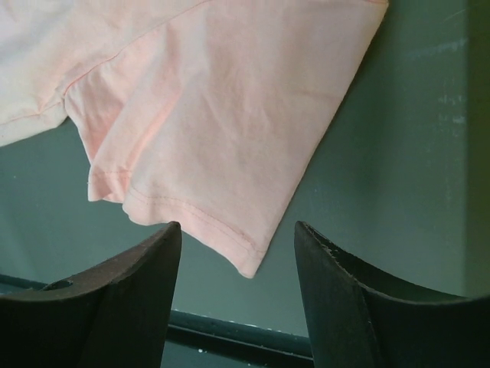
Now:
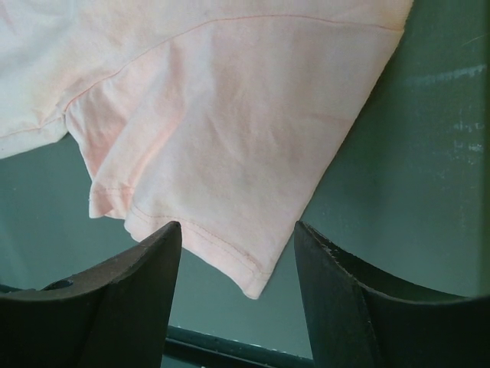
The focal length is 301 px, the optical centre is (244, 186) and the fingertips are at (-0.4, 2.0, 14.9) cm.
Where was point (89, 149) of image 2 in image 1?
[88, 133]
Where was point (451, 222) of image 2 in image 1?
[437, 195]
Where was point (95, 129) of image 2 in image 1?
[93, 113]
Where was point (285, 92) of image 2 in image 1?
[277, 70]
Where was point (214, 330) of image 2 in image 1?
[211, 311]
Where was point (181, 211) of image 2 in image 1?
[178, 191]
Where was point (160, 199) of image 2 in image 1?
[157, 180]
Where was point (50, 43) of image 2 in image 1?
[49, 27]
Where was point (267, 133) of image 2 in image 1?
[260, 111]
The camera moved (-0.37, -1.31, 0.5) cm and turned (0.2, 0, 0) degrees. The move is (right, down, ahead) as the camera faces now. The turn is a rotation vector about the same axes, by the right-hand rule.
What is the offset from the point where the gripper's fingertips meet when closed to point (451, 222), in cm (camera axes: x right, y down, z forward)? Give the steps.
Same point in image 1: (437, 195)
Lens distortion: small
Corrected for the turn = (437, 195) rotated by (-0.2, 0, 0) degrees = (437, 196)
Parallax in y = 196 - 222 = -26 px
Pixels from centre = 196 - 186 = 10 px
Depth = (focal length * move down - pixels from centre * move ahead) / parallax = (301 * (-1.31) - 10 * 0.5) / (-26) = (-394.31 - 5) / (-26) = -399.31 / (-26) = 15.4 cm
Right of the camera = (x - centre x) * depth / focal length = (451 - 244) * 15.4 / 301 = 10.6 cm
Down from the camera = (y - centre y) * depth / focal length = (222 - 186) * 15.4 / 301 = 1.8 cm
Offset = (right, down, depth) - fingertips = (10.6, 1.8, 15.4) - (-0.4, 2.0, 14.9) = (11.0, -0.2, 0.5) cm
Between the fingers? no
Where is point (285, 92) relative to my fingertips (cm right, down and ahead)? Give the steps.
Same point in image 1: (277, 70)
Lens distortion: small
Corrected for the turn = (277, 70) rotated by (-0.2, 0, 0) degrees = (277, 71)
Parallax in y = 71 - 92 = -21 px
Pixels from centre = 71 - 186 = -115 px
Depth = (focal length * move down - pixels from centre * move ahead) / parallax = (301 * (-1.31) - (-115) * 0.5) / (-21) = (-394.31 - (-57.5)) / (-21) = -336.81 / (-21) = 16.0 cm
Right of the camera = (x - centre x) * depth / focal length = (285 - 244) * 16.0 / 301 = 2.2 cm
Down from the camera = (y - centre y) * depth / focal length = (92 - 186) * 16.0 / 301 = -5.0 cm
Offset = (right, down, depth) - fingertips = (2.2, -5.0, 16.0) - (-0.4, 2.0, 14.9) = (2.6, -7.0, 1.1) cm
Between the fingers? no
